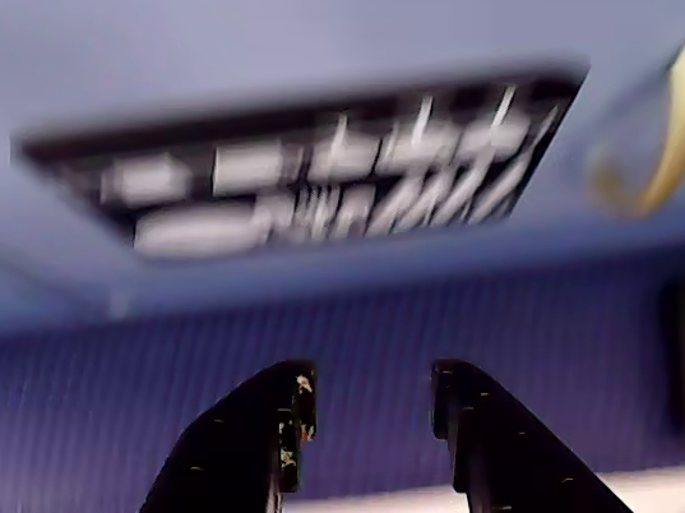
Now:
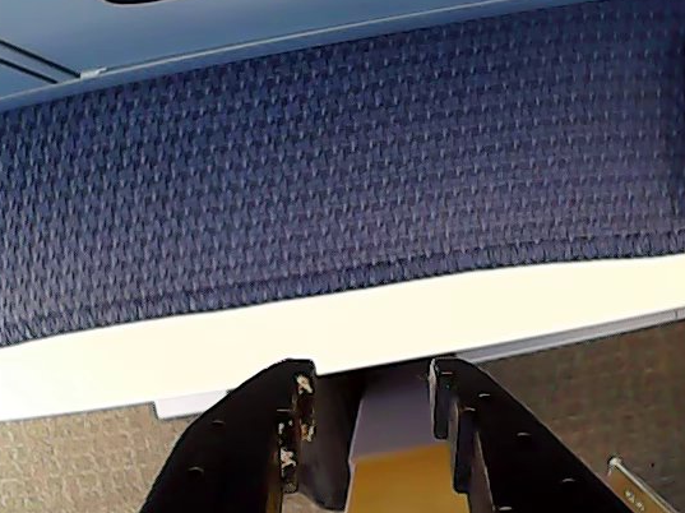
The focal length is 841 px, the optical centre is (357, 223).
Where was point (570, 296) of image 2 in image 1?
out of view
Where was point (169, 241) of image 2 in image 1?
out of view
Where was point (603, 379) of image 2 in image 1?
out of view
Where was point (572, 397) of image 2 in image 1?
out of view
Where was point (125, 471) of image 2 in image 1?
out of view
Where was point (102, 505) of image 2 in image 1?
out of view
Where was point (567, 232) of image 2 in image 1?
out of view
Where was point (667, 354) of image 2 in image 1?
out of view
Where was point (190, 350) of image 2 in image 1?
out of view
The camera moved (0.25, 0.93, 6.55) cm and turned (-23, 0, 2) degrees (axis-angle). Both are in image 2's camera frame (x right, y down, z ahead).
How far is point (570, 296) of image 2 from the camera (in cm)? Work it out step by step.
Match in image 1: out of view, so can't triangulate
Depth ≈ 37.1 cm
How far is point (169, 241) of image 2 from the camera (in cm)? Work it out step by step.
Match in image 1: out of view, so can't triangulate
Depth ≈ 34.0 cm
